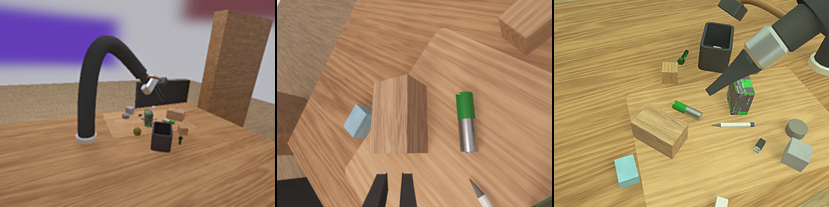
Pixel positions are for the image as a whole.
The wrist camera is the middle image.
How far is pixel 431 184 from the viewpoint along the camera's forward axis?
9.12 inches

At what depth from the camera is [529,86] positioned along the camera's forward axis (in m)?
0.198

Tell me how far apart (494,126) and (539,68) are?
0.260 feet

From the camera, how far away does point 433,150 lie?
241mm

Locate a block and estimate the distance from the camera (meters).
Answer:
(399,116), 0.217 meters

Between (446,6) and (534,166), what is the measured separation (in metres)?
0.252

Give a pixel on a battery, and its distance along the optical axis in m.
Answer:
(467,122), 0.205 m

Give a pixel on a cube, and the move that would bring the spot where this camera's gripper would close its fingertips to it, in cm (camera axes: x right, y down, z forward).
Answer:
(527, 24), offset (12.5, -13.1, 5.4)

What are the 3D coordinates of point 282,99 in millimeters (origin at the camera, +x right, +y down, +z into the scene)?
(-1240, -34, 1682)

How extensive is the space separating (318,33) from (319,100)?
221.3 cm

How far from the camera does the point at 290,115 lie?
1.472 m

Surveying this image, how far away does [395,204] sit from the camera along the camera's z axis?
0.253 m

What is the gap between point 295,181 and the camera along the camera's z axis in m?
1.545

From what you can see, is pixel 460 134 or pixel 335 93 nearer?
pixel 460 134

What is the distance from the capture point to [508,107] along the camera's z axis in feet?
0.671

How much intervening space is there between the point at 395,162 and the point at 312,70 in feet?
7.268

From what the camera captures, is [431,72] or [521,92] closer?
[521,92]

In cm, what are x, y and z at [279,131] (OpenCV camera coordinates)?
(-89.6, 18.4, 118.8)

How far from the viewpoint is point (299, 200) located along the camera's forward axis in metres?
1.401

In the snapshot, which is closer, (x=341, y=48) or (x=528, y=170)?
(x=528, y=170)
